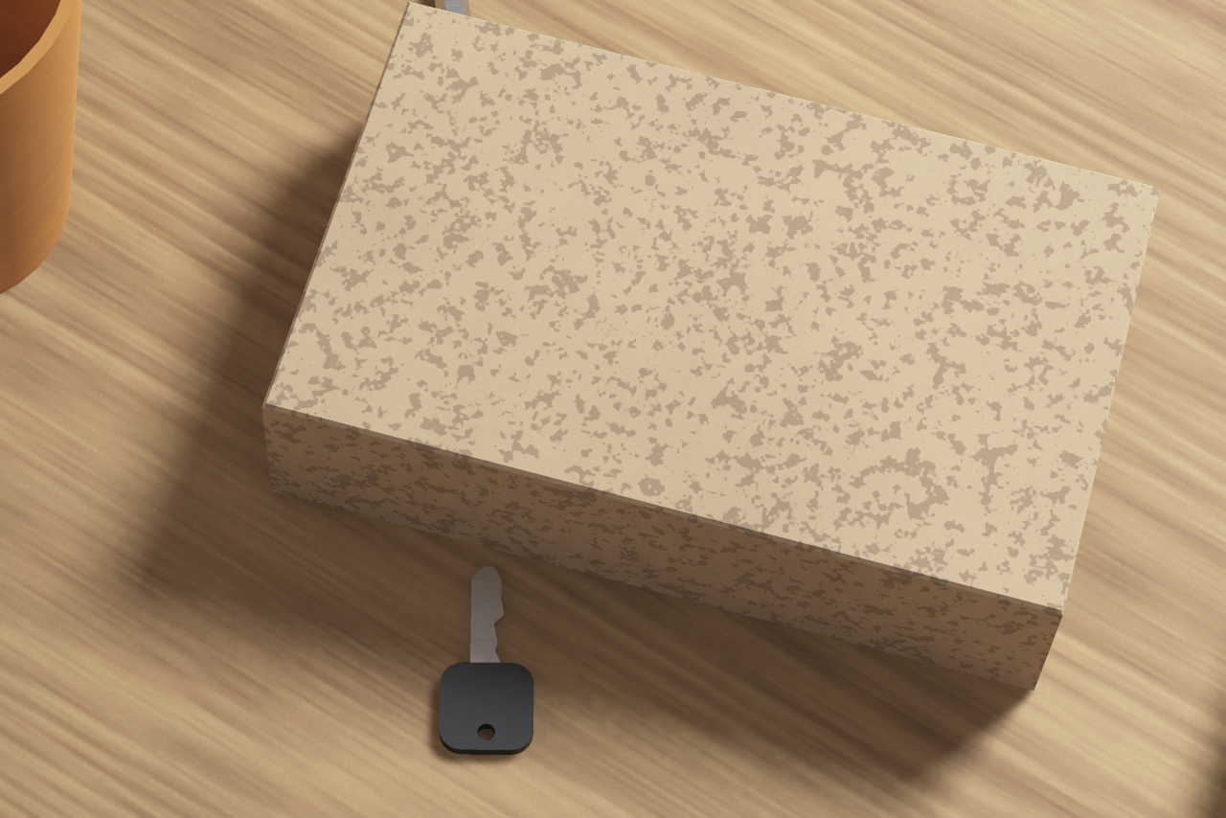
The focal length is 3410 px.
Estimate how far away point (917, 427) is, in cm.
74.8
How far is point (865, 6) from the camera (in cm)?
85.1
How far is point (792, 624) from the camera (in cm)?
77.1
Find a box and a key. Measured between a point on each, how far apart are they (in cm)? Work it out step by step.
Box: pixel (714, 343), depth ~ 75.6 cm
Key: pixel (486, 685), depth ~ 76.0 cm
Difference across the image ~ 9.2 cm
Depth difference = 76.0 - 75.6 = 0.4 cm
Distance = sqrt(difference across the image**2 + depth difference**2) = sqrt(9.2**2 + 0.4**2) = 9.2 cm
